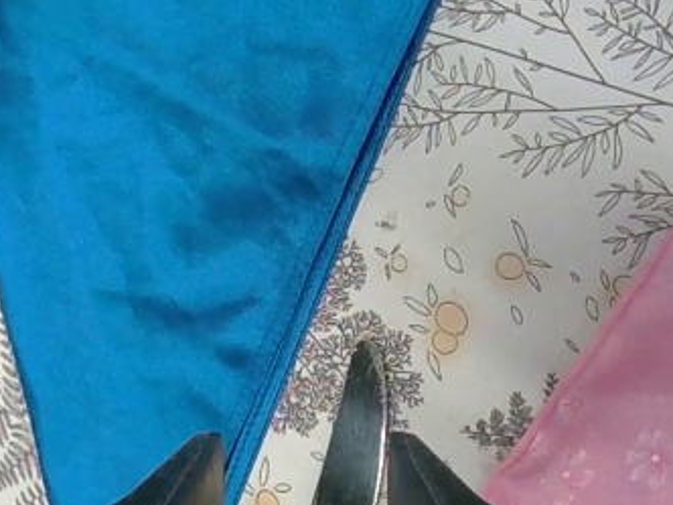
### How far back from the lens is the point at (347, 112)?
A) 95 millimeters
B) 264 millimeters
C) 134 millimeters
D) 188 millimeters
B) 264 millimeters

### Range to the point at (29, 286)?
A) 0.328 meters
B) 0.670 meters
A) 0.328 meters

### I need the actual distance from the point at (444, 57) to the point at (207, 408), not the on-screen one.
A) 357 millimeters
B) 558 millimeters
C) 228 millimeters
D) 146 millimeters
D) 146 millimeters

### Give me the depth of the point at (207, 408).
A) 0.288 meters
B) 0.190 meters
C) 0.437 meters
A) 0.288 meters

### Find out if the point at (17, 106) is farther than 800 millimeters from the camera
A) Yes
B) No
B) No

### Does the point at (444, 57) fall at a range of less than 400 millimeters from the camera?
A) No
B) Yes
B) Yes

